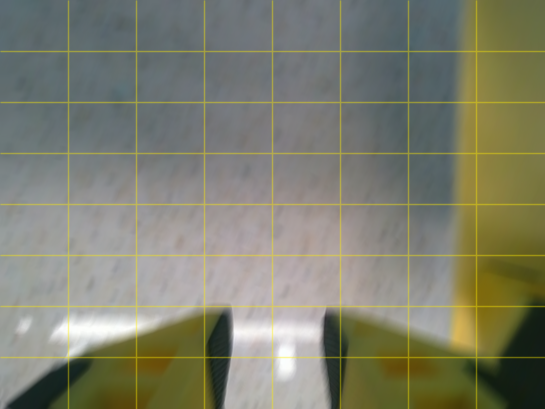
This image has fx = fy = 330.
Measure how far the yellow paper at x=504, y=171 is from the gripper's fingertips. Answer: 111 millimetres
